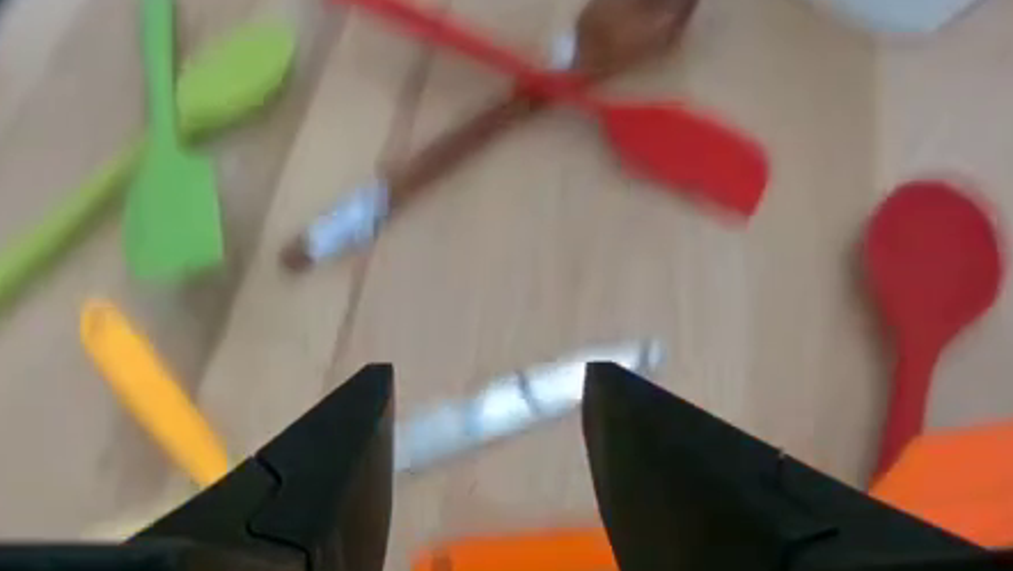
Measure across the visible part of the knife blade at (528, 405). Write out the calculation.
Real size ≈ 2.0 cm
Endpoints: (516, 372), (536, 426)
Size in pixels = √((536 - 516)² + (426 - 372)²) = 58 px
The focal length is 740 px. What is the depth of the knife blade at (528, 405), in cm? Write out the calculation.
Depth = focal length · real size / size in pixels = 740 · 2.0 / 58 = 25.5 cm
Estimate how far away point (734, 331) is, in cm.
26.6
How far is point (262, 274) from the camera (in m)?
0.302
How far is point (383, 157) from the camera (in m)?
0.324
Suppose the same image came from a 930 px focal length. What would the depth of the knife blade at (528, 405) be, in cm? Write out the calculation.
Depth = focal length · real size / size in pixels = 930 · 2.0 / 58 = 32.1 cm
